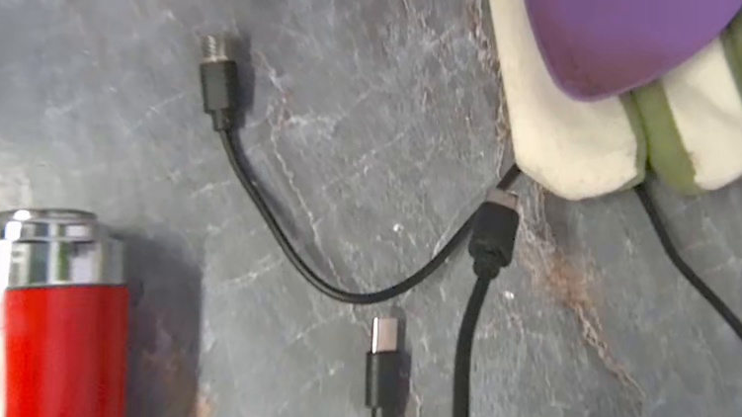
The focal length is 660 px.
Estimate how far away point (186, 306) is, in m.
0.168
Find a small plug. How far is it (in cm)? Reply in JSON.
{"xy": [218, 60], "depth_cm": 17.7}
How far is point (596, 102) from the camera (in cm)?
18.2
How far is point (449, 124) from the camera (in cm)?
18.9
